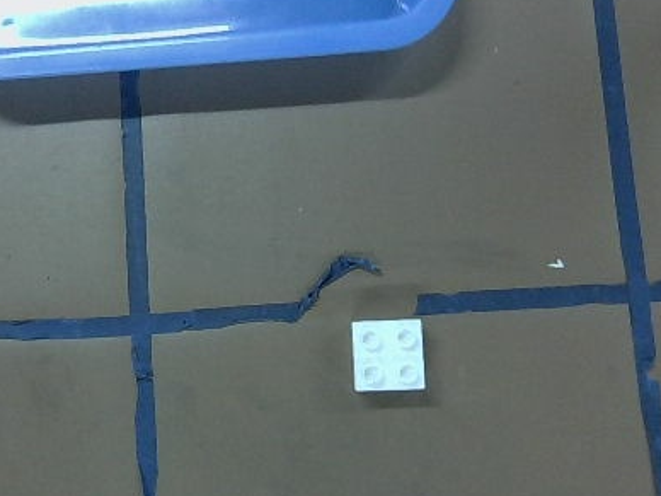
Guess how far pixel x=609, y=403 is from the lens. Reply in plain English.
The distance between the camera and pixel x=609, y=403 comes out to 38.0 centimeters.
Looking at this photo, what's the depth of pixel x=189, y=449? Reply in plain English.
In camera coordinates, pixel x=189, y=449 has a depth of 37.7 centimeters.
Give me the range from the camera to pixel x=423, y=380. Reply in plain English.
The estimated depth of pixel x=423, y=380 from the camera is 36.0 centimeters.
